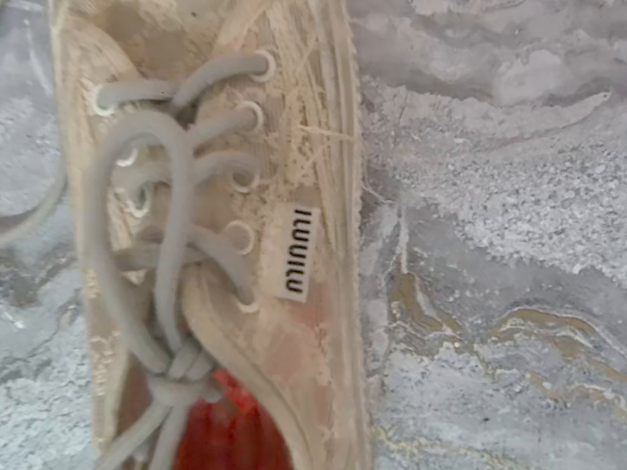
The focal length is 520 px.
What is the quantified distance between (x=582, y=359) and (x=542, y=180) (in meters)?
0.06

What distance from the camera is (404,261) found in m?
0.20

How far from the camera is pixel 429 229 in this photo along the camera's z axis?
0.19m

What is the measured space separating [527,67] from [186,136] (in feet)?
0.42

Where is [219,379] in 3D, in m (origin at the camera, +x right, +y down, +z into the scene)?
(-0.024, 0.033, 0.126)

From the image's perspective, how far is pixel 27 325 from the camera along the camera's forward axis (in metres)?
0.20

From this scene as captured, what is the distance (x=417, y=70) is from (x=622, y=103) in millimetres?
71

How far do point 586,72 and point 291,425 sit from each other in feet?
0.51

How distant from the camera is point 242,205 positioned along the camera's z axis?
136 mm

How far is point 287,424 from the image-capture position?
0.12 m

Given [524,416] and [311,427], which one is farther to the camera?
[524,416]

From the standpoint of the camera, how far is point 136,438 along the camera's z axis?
0.12 metres

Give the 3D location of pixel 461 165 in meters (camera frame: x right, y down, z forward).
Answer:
(0.053, -0.024, 0.193)

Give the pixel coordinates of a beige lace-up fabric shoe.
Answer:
(200, 18)

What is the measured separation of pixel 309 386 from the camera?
0.430 feet

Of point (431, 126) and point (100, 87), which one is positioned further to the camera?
point (431, 126)

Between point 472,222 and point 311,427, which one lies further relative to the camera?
point 472,222

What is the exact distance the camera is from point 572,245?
191mm
